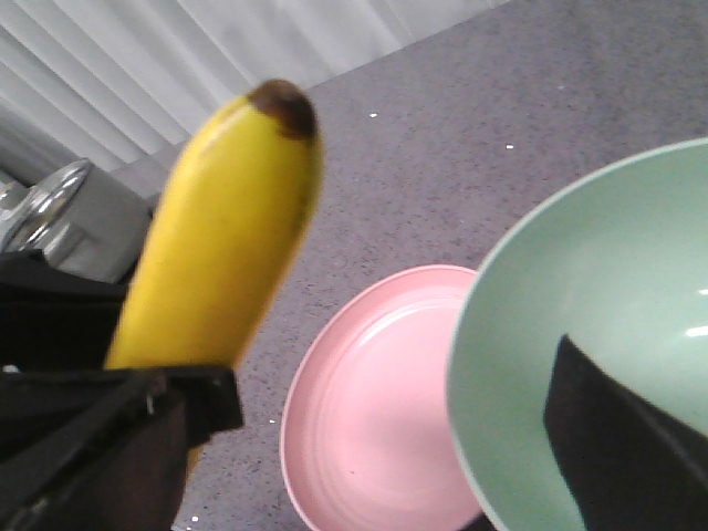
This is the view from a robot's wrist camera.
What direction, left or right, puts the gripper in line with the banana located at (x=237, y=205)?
Left

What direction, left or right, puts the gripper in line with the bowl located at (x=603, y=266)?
Right

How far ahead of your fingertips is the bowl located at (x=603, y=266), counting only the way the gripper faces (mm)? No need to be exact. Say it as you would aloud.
One hundred seventy-four millimetres

